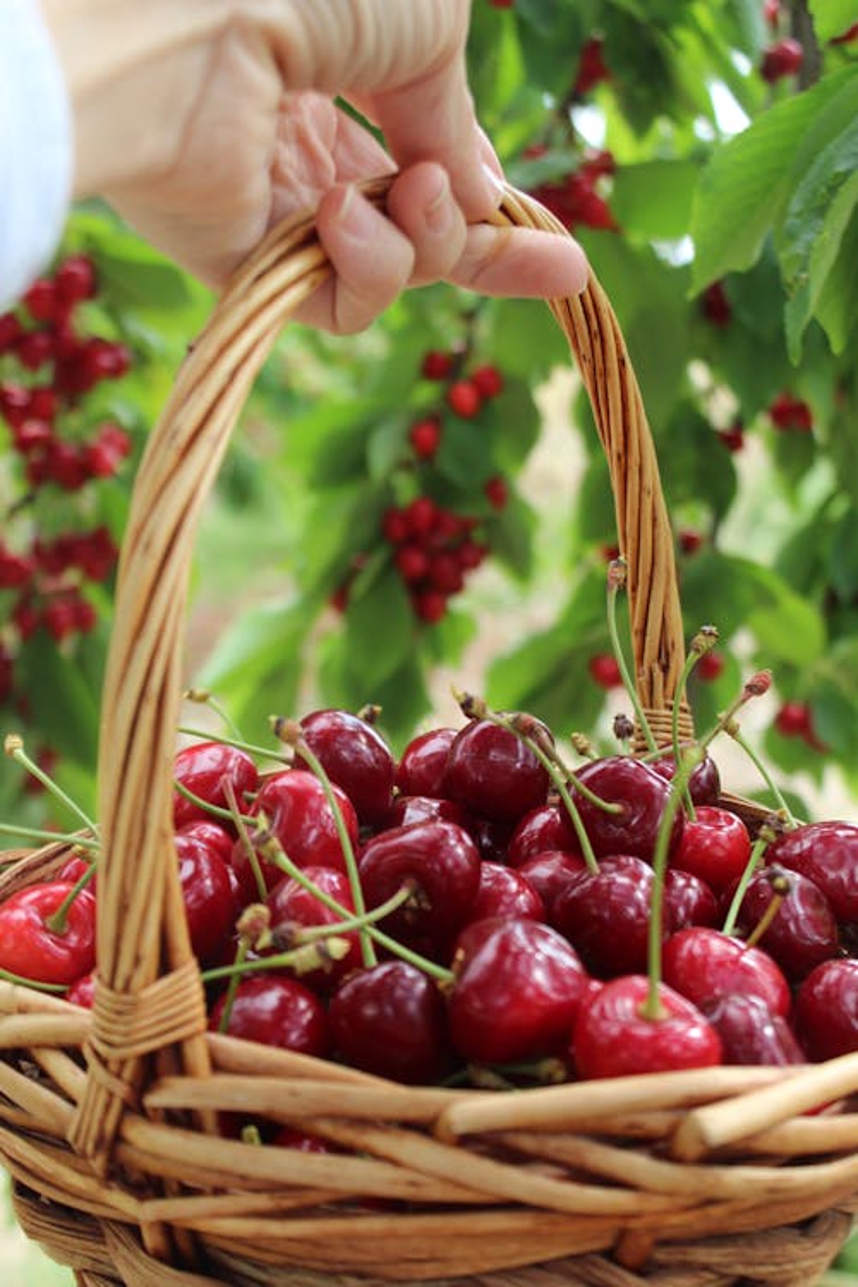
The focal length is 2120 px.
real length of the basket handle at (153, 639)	17.0 cm
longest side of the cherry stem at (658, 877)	4.6 cm
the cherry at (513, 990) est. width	2.5 cm
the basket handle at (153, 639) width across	9.3 cm
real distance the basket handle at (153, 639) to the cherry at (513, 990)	8.5 cm
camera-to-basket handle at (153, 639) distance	34.0 cm
